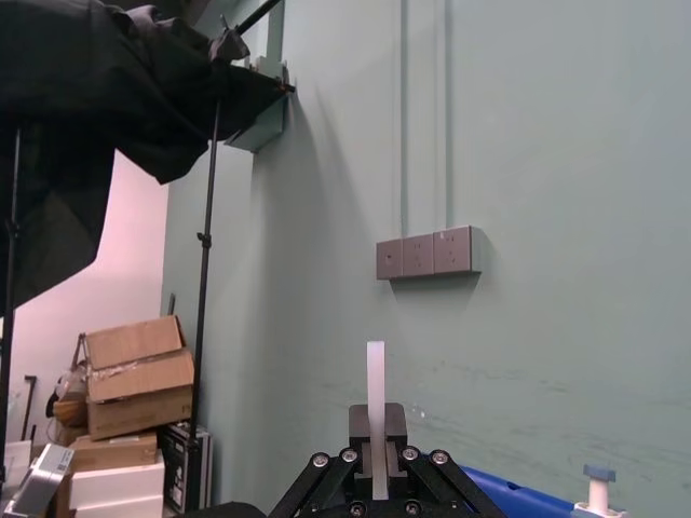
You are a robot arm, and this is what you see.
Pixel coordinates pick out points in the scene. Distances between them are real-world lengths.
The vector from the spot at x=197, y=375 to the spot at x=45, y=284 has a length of 0.5 meters.
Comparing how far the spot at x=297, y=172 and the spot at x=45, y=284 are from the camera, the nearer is the spot at x=45, y=284.
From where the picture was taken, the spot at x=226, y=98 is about 1.3 meters away.
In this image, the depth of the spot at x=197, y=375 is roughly 1.2 meters.
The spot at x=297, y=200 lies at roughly 1.4 meters from the camera.
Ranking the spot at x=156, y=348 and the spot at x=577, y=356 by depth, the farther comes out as the spot at x=156, y=348.
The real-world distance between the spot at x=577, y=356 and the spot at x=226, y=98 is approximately 1.1 meters.
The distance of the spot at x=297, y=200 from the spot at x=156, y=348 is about 1.0 meters.
